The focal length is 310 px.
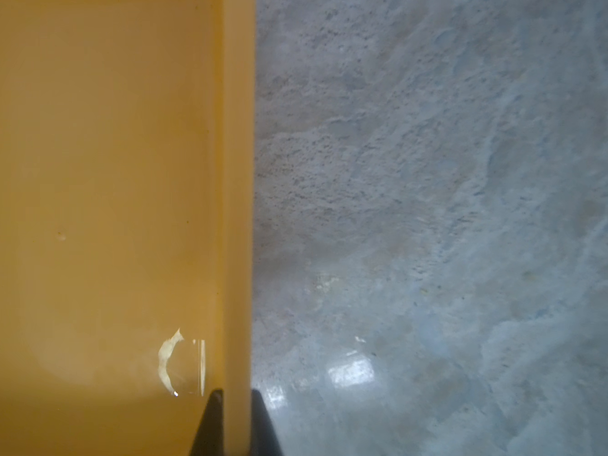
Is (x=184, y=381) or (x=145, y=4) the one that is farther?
(x=184, y=381)

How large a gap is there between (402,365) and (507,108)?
0.343 feet

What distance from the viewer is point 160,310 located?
121 mm

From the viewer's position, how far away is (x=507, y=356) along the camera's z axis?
0.500 ft

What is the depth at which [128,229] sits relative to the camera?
4.50 inches

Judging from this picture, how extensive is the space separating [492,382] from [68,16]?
223mm

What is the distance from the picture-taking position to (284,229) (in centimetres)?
13.0

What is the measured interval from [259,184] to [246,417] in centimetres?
8.1

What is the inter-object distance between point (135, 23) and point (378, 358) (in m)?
0.162

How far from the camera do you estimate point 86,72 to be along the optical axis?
10.4 cm

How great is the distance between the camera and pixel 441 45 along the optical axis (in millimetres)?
130

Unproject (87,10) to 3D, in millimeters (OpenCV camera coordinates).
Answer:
(-81, -77, 102)

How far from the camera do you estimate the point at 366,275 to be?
138 millimetres

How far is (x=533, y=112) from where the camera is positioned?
0.139 metres

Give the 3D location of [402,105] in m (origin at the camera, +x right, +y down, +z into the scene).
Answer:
(0.036, -0.044, 0.130)

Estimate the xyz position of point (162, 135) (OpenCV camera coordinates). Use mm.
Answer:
(-56, -34, 112)

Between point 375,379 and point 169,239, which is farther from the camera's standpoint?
point 375,379

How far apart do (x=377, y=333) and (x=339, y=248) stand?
0.039m

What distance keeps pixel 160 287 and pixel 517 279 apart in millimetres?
148

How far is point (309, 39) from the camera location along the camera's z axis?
0.397 ft
